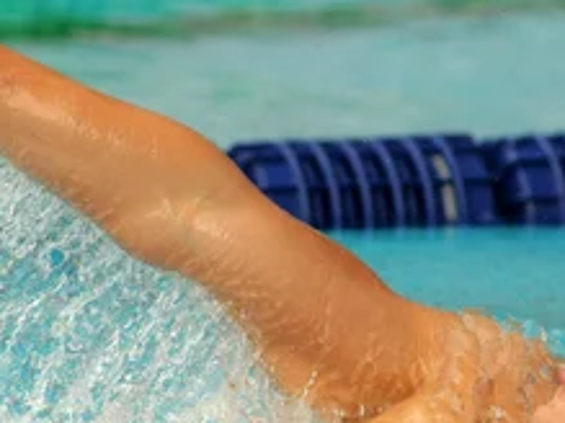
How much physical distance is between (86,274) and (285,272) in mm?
875

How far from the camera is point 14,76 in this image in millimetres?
5979

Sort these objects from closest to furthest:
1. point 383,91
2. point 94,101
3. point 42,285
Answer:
point 94,101, point 42,285, point 383,91

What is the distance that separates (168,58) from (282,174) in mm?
2685

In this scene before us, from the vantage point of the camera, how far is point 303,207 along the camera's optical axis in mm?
9953

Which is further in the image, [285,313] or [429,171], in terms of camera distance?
[429,171]

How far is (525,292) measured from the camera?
9.52m

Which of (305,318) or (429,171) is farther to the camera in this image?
(429,171)

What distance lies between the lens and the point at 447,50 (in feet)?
42.7

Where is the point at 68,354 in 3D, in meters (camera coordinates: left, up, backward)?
(0.30, -0.20, -7.48)

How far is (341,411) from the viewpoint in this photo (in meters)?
6.54

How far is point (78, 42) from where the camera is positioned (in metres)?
12.9

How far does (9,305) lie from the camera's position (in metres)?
7.56

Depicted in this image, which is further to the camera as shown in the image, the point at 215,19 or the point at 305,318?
the point at 215,19

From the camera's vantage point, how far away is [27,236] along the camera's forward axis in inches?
269

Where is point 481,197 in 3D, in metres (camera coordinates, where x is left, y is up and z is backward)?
(-0.38, 0.03, -10.24)

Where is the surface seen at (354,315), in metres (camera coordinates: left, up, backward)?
(-0.09, -0.12, -6.34)

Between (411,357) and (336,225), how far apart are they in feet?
11.5

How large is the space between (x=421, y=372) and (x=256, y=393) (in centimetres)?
22

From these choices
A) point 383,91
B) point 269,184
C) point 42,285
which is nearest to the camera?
point 42,285

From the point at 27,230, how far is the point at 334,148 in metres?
3.45

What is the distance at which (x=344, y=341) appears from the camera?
6.36 m

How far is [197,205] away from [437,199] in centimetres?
409
